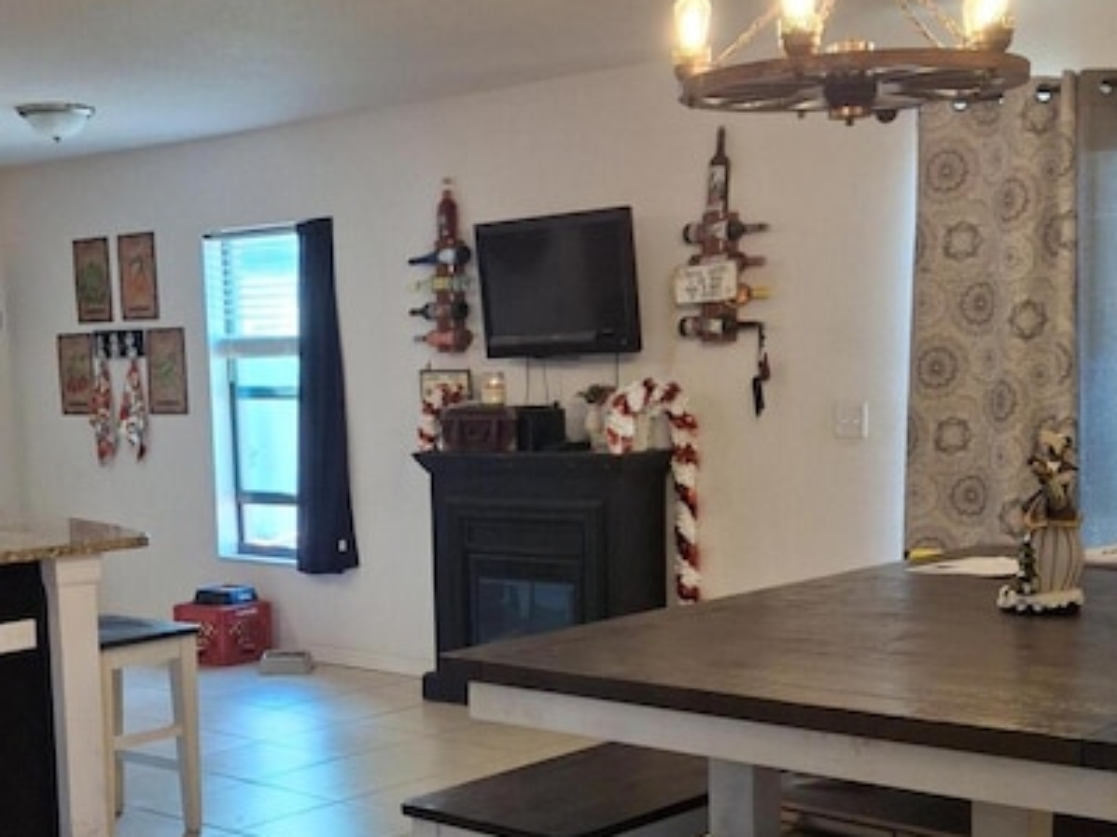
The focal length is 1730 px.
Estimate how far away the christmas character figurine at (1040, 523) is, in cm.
290.6
